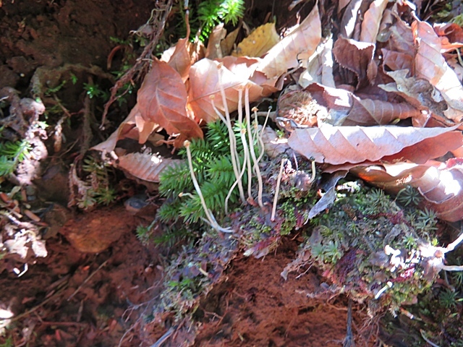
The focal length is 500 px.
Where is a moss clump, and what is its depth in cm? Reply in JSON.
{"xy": [373, 249], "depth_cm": 22.0}
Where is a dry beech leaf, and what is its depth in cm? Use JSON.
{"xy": [373, 143], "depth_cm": 22.5}
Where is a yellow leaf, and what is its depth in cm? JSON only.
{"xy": [258, 41], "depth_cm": 27.7}
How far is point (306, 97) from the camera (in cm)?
25.4
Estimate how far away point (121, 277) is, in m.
0.30
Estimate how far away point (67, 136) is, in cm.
29.0
